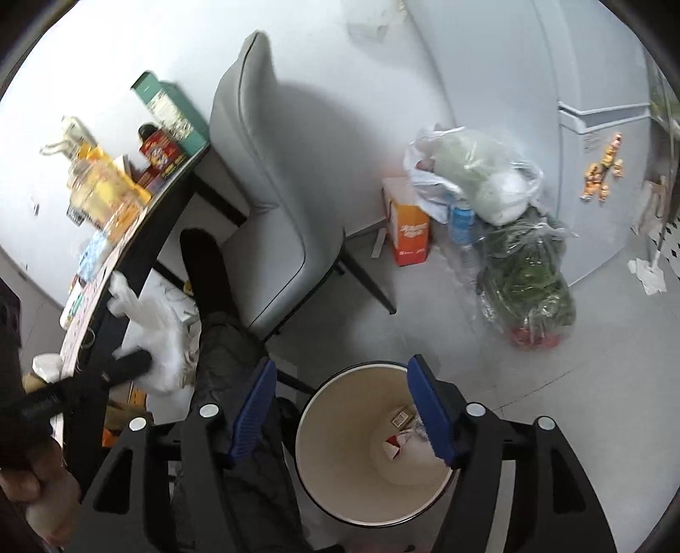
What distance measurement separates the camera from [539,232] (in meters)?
0.424

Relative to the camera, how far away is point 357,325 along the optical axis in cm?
91.2

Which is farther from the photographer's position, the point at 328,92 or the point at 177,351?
the point at 328,92

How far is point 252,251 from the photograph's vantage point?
2.214 feet

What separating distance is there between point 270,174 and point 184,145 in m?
0.496

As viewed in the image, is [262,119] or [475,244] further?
[475,244]

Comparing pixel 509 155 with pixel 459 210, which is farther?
pixel 459 210

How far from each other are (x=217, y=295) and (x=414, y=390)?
496 mm

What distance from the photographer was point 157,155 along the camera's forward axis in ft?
1.825

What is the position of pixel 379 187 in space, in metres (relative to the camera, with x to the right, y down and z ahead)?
(0.148, -0.391, 0.917)

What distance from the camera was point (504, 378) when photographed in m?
0.596

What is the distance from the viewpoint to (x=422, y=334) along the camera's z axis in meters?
0.798

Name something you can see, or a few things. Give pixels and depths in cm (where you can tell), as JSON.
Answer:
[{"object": "orange carton", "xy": [408, 233], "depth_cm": 83.4}, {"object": "smaller crumpled tissue", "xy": [648, 272]}, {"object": "round bin", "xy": [323, 460], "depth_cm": 37.6}, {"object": "dark-edged desk", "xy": [140, 263], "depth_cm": 33.2}, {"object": "grey padded chair", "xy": [272, 203]}, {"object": "floor", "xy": [574, 404]}]

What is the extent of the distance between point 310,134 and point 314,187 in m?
0.394

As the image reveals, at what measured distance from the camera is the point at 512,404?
1.785 feet

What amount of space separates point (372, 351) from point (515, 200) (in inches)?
24.33

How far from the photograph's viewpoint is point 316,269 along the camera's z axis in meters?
0.554

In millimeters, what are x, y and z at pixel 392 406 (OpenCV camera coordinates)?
(110, 242, 510)
